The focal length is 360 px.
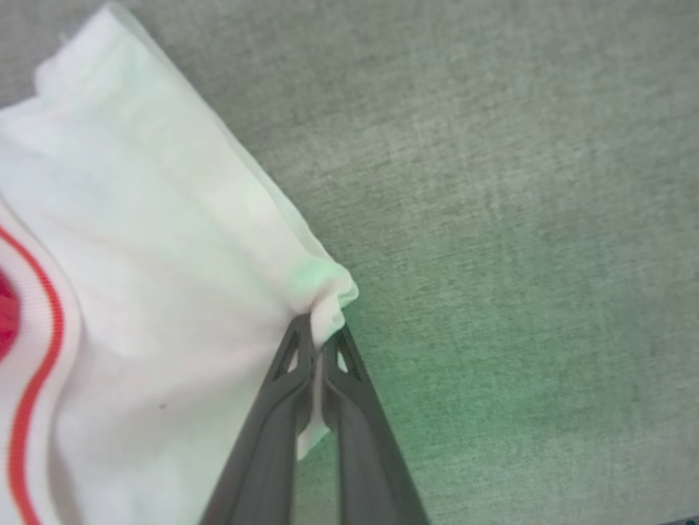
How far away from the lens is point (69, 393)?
87mm

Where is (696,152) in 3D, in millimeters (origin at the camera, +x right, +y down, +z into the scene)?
(76, -24, 84)

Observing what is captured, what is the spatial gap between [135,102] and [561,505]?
14.9 cm

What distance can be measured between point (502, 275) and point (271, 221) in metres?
0.056

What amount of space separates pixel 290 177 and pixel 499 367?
2.70 inches

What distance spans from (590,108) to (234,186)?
0.262ft

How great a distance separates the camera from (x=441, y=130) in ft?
0.272

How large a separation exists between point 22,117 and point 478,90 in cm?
10.5

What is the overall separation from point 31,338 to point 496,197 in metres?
0.120

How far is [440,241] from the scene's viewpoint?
3.39 inches

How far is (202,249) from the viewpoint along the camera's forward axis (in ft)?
0.277

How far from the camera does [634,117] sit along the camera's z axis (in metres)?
0.083

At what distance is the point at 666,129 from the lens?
0.274 ft

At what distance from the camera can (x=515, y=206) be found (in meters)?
0.085

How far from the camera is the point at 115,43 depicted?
0.077m

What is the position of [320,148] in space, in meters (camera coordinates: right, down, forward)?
(-0.007, -0.026, 0.083)

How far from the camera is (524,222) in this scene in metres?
0.086

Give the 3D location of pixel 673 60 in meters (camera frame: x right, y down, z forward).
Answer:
(0.069, -0.043, 0.082)
